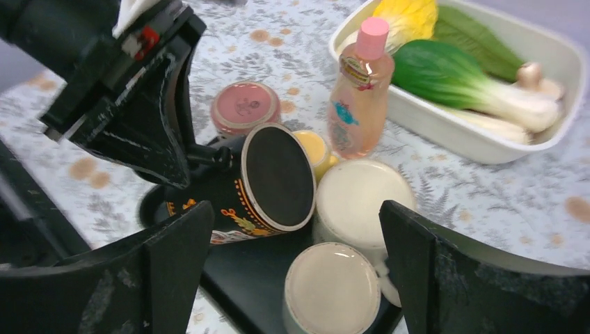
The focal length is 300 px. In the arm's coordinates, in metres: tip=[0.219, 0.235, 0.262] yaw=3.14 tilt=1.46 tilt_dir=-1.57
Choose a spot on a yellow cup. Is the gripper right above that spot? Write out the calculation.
Yellow cup: pixel (322, 159)
Where the gripper would land: (301, 268)
Gap right in the image ≈ 0.023 m
Gap up in the image ≈ 0.129 m
Image right, in the arm's axes = (cos(yaw), sin(yaw)) = (cos(3.14), sin(3.14)) = (-1.000, 0.002)
Image up, in the arm's axes = (-sin(yaw), cos(yaw)) = (-0.002, -1.000)
Move = gap right × image right + gap up × image up = 0.023 × (-1.000, 0.002) + 0.129 × (-0.002, -1.000) = (-0.023, -0.129) m
New position = tip + move = (0.219, 0.235) + (-0.023, -0.129) = (0.196, 0.106) m
Length of the move = √((-0.023)² + (-0.129)²) = 0.131 m
Lined up (within 0.02 m)? 0.131 ≥ 0.02, so no
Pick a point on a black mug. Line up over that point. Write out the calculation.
Black mug: pixel (259, 194)
Where the gripper would land: (301, 268)
Gap right in the image ≈ -0.033 m
Gap up in the image ≈ 0.051 m
Image right, in the arm's axes = (cos(yaw), sin(yaw)) = (cos(3.14), sin(3.14)) = (-1.000, 0.002)
Image up, in the arm's axes = (-sin(yaw), cos(yaw)) = (-0.002, -1.000)
Move = gap right × image right + gap up × image up = -0.033 × (-1.000, 0.002) + 0.051 × (-0.002, -1.000) = (0.033, -0.051) m
New position = tip + move = (0.219, 0.235) + (0.033, -0.051) = (0.252, 0.184) m
Length of the move = √(0.033² + (-0.051)²) = 0.061 m
Already lined up (within 0.02 m)? 0.061 ≥ 0.02, so no
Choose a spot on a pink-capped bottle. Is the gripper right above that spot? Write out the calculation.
Pink-capped bottle: pixel (357, 104)
Where the gripper would land: (301, 268)
Gap right in the image ≈ 0.067 m
Gap up in the image ≈ 0.195 m
Image right, in the arm's axes = (cos(yaw), sin(yaw)) = (cos(3.14), sin(3.14)) = (-1.000, 0.002)
Image up, in the arm's axes = (-sin(yaw), cos(yaw)) = (-0.002, -1.000)
Move = gap right × image right + gap up × image up = 0.067 × (-1.000, 0.002) + 0.195 × (-0.002, -1.000) = (-0.067, -0.195) m
New position = tip + move = (0.219, 0.235) + (-0.067, -0.195) = (0.152, 0.040) m
Length of the move = √((-0.067)² + (-0.195)²) = 0.206 m
Lined up (within 0.02 m)? 0.206 ≥ 0.02, so no
